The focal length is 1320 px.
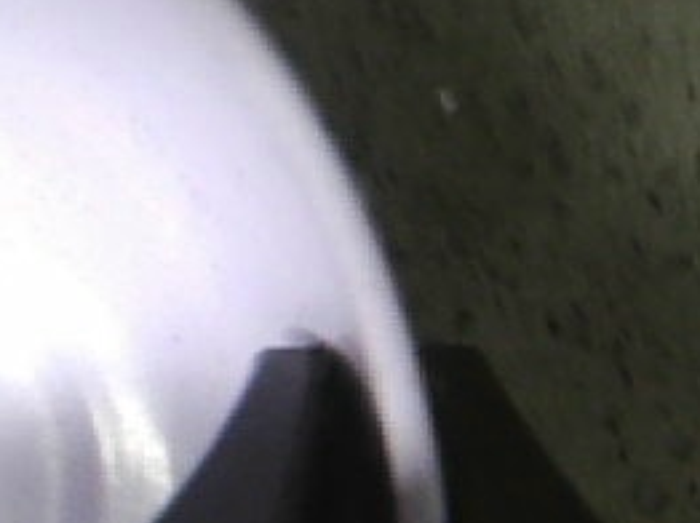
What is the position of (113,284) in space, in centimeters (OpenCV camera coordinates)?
(-2.6, 0.2, 15.0)

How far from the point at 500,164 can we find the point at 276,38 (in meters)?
0.031

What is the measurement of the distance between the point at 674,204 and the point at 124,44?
0.067 m

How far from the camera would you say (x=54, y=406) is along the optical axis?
15.5 centimetres

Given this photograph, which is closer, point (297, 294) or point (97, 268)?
point (297, 294)

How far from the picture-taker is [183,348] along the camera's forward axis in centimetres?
14.7

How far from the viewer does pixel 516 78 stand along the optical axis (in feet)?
0.511

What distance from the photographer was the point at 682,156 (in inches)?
6.12

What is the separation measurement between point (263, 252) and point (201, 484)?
0.042 meters

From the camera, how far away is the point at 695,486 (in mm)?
155

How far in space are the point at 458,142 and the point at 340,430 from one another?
0.059 meters

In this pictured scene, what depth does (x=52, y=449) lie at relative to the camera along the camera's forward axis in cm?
15.5

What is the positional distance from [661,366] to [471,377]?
0.168 feet

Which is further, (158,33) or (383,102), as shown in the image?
(383,102)

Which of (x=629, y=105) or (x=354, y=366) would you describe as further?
(x=629, y=105)

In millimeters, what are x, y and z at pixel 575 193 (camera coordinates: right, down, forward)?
(27, -8, 156)

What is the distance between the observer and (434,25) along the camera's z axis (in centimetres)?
15.6

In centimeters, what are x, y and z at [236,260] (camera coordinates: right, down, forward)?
(-1.2, 0.0, 13.8)

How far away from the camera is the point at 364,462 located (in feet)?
0.350

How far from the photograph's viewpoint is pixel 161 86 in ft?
0.439
